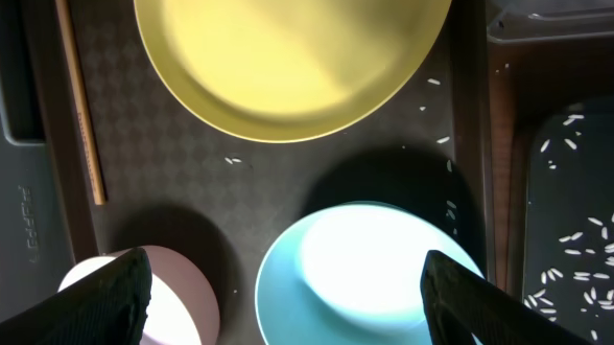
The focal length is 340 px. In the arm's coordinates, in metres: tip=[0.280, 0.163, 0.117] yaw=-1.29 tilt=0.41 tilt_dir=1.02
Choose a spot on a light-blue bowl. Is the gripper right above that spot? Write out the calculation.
Light-blue bowl: at (307, 315)
Where the gripper would land: (338, 187)
Offset right in the image ≈ -0.016 m
Offset up in the image ≈ -0.082 m
Image right, in the arm's axes = (cos(yaw), sin(yaw)) = (cos(-1.29), sin(-1.29)) = (0.277, -0.961)
Image up, in the arm's axes = (-sin(yaw), cos(yaw)) = (0.961, 0.277)
Move = offset right × image right + offset up × image up = -0.016 × (0.277, -0.961) + (-0.082) × (0.961, 0.277) = (-0.083, -0.007) m
Target = tip + move = (0.280, 0.163) + (-0.083, -0.007) = (0.197, 0.156) m
Length of the move = √((-0.083)² + (-0.007)²) = 0.083 m
Lined up (within 0.02 m)? 0.083 ≥ 0.02, so no
